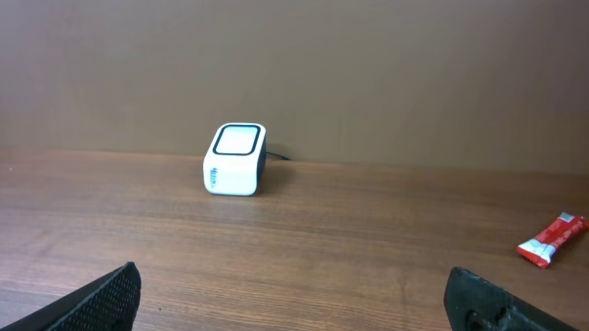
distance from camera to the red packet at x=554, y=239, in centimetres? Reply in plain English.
39.1 centimeters.
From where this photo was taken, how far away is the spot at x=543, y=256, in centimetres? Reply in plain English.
Roughly 36.3 centimeters.
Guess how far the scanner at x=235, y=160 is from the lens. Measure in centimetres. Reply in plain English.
Depth: 50.4 centimeters.
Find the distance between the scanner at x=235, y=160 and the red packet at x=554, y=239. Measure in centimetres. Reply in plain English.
Somewhere around 44.3 centimeters.
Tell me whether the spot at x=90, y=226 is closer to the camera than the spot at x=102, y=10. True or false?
True
